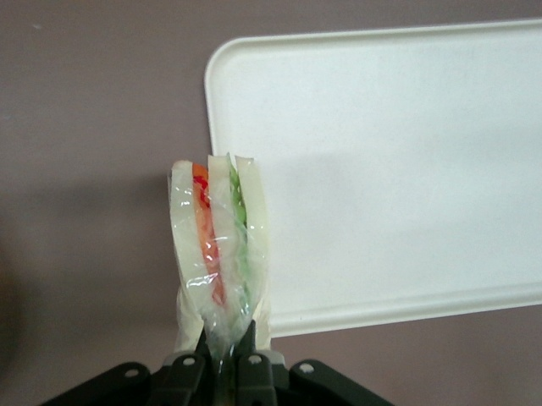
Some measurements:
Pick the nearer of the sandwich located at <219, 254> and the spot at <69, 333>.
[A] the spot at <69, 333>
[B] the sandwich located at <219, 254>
[B] the sandwich located at <219, 254>
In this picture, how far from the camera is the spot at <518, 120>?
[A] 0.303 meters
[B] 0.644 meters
[A] 0.303 meters
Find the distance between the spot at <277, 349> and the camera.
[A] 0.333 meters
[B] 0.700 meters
[A] 0.333 meters
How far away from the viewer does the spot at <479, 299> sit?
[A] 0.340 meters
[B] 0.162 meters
[A] 0.340 meters
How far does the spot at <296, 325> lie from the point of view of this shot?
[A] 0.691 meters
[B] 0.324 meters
[B] 0.324 meters
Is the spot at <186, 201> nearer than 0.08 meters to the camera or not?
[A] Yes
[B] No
[B] No
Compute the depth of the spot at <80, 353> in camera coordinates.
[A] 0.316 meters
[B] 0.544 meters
[A] 0.316 meters
